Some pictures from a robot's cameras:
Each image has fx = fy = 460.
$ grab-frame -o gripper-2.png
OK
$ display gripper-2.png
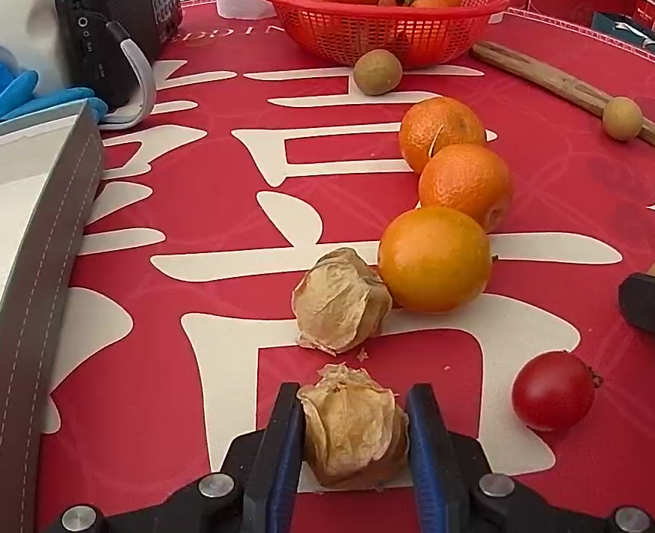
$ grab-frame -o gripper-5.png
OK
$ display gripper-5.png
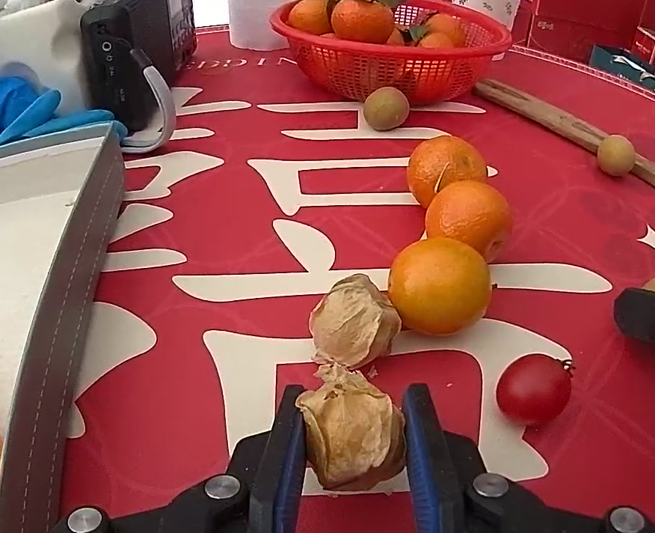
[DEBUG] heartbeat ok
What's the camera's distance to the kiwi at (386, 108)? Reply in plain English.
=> Measured from the camera, the kiwi at (386, 108) is 10.0 inches away.
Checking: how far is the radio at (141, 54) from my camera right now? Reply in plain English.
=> The depth at the radio at (141, 54) is 8.8 inches.
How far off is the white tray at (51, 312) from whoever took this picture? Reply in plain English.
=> The white tray at (51, 312) sits 5.2 inches from the camera.
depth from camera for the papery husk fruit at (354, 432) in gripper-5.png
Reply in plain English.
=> In camera coordinates, the papery husk fruit at (354, 432) in gripper-5.png has a depth of 4.0 inches.
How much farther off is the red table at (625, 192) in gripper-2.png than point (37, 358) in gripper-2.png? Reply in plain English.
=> The red table at (625, 192) in gripper-2.png sits deeper in the scene than point (37, 358) in gripper-2.png, by 2.6 inches.
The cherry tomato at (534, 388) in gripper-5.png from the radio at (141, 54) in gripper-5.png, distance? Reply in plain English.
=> The vector from the cherry tomato at (534, 388) in gripper-5.png to the radio at (141, 54) in gripper-5.png has a length of 9.8 inches.
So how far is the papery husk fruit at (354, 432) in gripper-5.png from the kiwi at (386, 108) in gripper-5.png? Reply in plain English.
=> The estimated distance from the kiwi at (386, 108) in gripper-5.png to the papery husk fruit at (354, 432) in gripper-5.png is 8.0 inches.
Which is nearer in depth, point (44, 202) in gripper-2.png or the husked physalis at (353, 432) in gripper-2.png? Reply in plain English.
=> In the depth comparison of point (44, 202) in gripper-2.png and the husked physalis at (353, 432) in gripper-2.png, the closer one is the husked physalis at (353, 432) in gripper-2.png.
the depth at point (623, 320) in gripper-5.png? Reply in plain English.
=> The image puts point (623, 320) in gripper-5.png at a depth of 5.9 inches.
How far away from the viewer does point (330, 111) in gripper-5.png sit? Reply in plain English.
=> Seen from the camera, point (330, 111) in gripper-5.png lies at a depth of 11.3 inches.
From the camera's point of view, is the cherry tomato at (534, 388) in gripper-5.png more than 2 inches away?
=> Yes
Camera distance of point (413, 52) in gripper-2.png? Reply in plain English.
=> The range from the camera to point (413, 52) in gripper-2.png is 9.8 inches.
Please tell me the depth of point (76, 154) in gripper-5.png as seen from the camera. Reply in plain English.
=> In camera coordinates, point (76, 154) in gripper-5.png has a depth of 8.1 inches.
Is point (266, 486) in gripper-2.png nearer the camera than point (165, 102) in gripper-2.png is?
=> Yes
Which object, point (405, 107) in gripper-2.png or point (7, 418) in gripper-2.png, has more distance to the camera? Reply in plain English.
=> Of the pair point (405, 107) in gripper-2.png and point (7, 418) in gripper-2.png, the one farther out is point (405, 107) in gripper-2.png.
